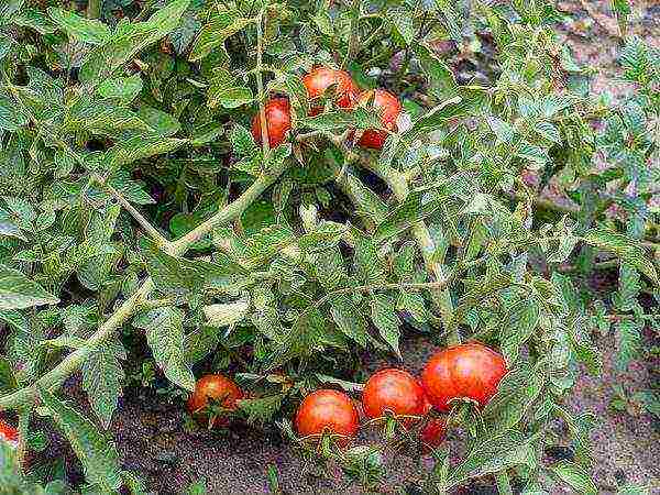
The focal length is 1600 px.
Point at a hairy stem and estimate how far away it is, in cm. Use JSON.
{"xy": [261, 86], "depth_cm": 147.9}
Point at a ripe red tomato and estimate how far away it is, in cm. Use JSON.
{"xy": [462, 374], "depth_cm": 135.5}
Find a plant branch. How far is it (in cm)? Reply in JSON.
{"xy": [416, 228], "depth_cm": 147.1}
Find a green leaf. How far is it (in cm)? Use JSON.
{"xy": [86, 443], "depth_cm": 125.9}
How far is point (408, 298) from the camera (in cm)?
140.5
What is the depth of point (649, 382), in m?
1.699
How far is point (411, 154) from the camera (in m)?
1.473
